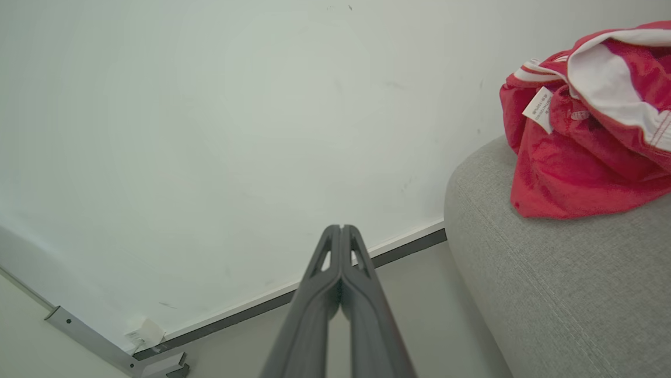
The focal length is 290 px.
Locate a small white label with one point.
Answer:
(537,108)

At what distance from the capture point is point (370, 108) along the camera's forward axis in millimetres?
625

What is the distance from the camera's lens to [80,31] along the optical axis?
567 millimetres

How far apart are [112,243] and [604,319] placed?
1.02 metres

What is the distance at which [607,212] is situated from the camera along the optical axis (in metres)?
0.21

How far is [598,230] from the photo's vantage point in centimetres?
21.2

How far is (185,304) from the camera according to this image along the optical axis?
0.90 meters

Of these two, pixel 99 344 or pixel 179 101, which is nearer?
pixel 179 101

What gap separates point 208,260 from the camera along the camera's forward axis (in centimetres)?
81.2

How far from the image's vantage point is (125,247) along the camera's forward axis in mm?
798

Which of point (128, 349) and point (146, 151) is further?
point (128, 349)

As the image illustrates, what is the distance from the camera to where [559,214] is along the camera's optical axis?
0.764 ft

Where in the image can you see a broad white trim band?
[614,93]

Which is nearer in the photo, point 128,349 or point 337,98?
point 337,98

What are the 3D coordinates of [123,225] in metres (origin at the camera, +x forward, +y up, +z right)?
(0.764, -0.097, -0.571)

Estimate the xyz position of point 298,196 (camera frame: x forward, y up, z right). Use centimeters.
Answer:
(72.0, -2.0, -9.4)

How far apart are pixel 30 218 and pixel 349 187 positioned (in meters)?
0.88

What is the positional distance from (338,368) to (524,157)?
537 millimetres

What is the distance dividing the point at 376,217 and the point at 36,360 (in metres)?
0.92
